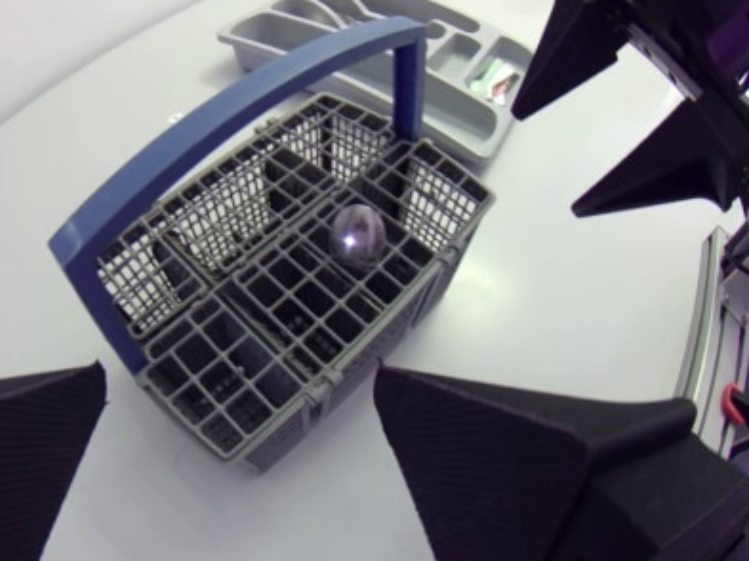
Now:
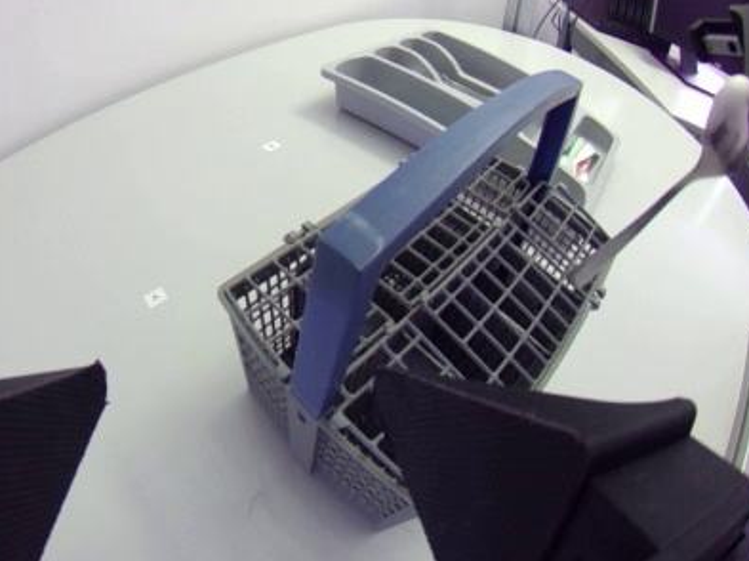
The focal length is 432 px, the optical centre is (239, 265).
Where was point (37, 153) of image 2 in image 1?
out of view
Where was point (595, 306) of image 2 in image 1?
[469, 241]
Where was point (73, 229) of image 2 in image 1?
[8, 231]
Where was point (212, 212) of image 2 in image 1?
hidden
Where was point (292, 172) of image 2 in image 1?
hidden
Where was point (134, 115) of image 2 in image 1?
[53, 109]
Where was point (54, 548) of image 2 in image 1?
hidden
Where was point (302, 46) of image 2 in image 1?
[209, 10]
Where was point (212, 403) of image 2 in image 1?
hidden
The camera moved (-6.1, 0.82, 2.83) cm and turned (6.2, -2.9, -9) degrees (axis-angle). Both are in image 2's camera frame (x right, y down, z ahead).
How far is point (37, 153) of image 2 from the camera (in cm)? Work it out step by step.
Same point in image 1: out of view, so can't triangulate
Depth ≈ 54.9 cm
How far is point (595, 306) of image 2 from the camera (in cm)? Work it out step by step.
Same point in image 1: (469, 241)
Lens distortion: too large to triangulate
Depth ≈ 17.9 cm
